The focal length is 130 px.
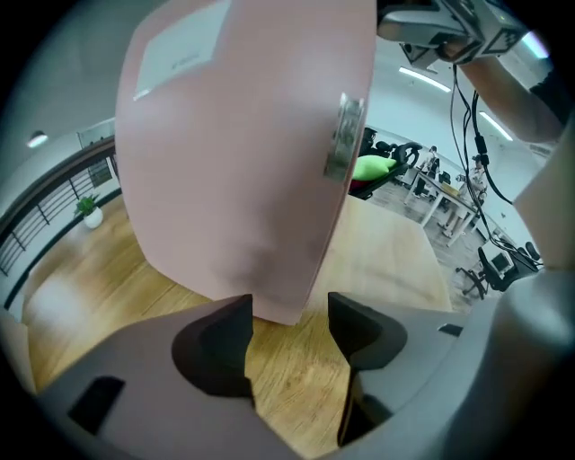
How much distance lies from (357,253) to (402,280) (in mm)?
96

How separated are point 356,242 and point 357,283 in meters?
0.097

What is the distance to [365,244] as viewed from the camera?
252 millimetres

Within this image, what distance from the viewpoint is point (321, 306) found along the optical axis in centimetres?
15.5

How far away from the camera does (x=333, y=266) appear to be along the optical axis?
20.5 cm

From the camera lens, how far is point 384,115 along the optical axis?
2669 mm

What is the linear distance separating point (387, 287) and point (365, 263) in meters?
0.055

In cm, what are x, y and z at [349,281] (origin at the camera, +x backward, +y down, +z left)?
(-18.5, 7.9, -8.9)

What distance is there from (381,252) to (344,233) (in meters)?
0.085

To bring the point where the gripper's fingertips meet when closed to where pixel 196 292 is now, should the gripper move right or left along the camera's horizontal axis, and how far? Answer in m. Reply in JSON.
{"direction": "left", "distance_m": 0.123}

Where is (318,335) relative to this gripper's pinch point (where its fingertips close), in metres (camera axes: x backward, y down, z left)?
(-0.017, 0.066, -0.025)

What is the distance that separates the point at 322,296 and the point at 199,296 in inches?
6.14

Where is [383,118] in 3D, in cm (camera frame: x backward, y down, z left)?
(-271.2, -309.8, -262.9)

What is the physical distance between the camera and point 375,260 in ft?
0.729

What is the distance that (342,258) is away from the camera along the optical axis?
0.720 feet

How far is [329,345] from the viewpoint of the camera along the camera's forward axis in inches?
4.67

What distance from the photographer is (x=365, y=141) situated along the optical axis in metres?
1.469

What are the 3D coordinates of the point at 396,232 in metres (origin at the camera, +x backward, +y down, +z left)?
(-0.301, 0.010, -0.280)

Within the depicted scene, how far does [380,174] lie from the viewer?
66.5cm

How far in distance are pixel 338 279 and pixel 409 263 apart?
0.577 ft
